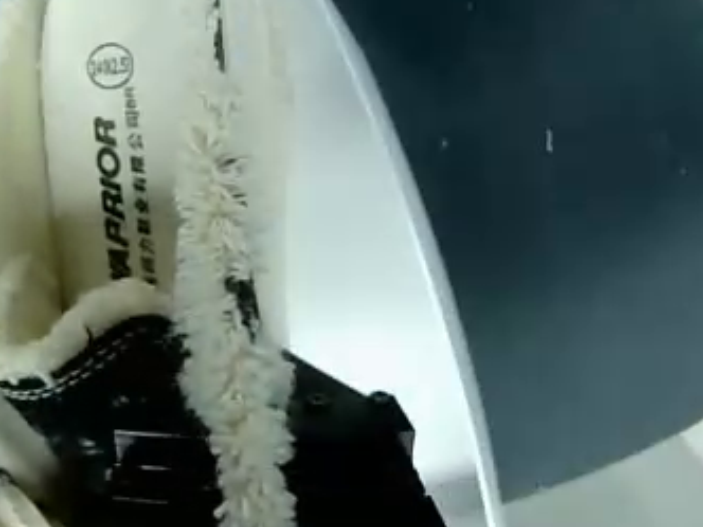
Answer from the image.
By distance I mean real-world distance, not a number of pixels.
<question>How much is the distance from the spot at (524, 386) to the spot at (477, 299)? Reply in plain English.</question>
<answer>The distance from the spot at (524, 386) to the spot at (477, 299) is 7.7 centimeters.</answer>
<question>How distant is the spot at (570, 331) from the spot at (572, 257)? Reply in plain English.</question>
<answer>The distance of the spot at (572, 257) from the spot at (570, 331) is about 5.2 centimeters.</answer>
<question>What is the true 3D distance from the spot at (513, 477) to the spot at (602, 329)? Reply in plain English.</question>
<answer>The actual distance between the spot at (513, 477) and the spot at (602, 329) is close to 13.1 centimeters.</answer>
